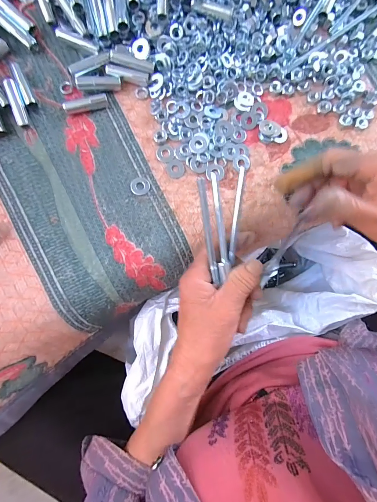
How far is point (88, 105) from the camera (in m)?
0.268
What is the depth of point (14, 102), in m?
0.256
